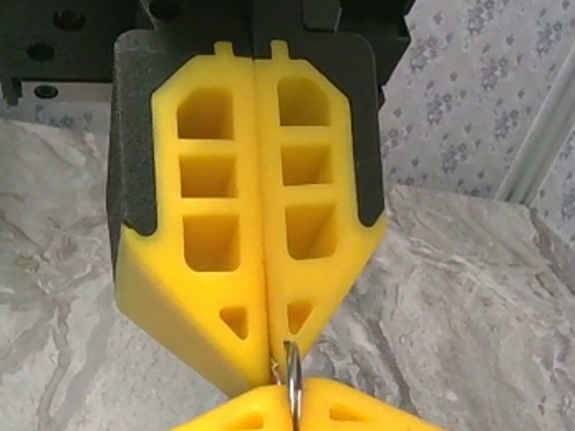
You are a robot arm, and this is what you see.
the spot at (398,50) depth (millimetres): 171
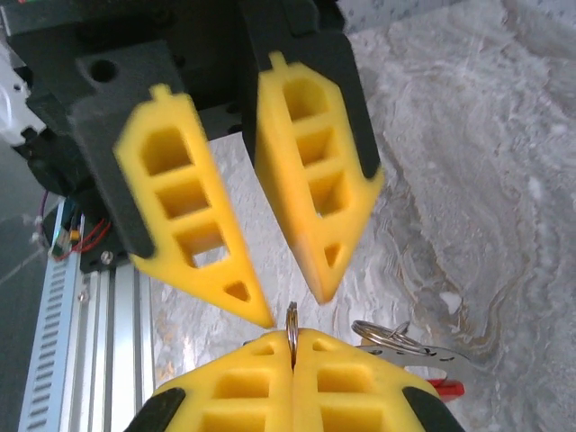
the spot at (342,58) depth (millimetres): 92
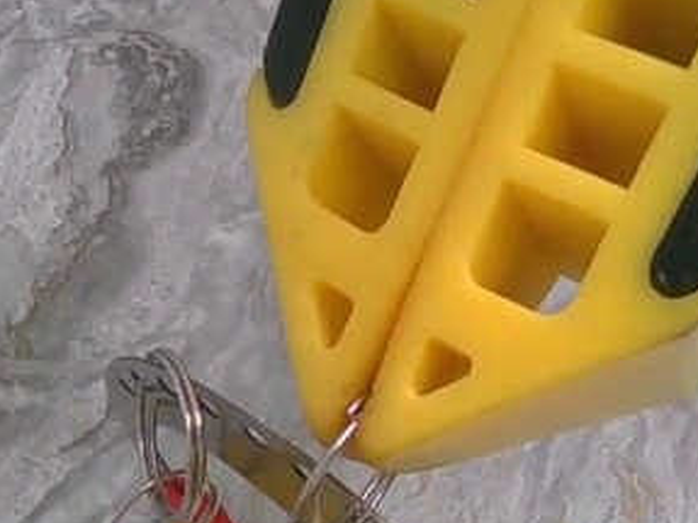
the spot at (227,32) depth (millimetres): 518
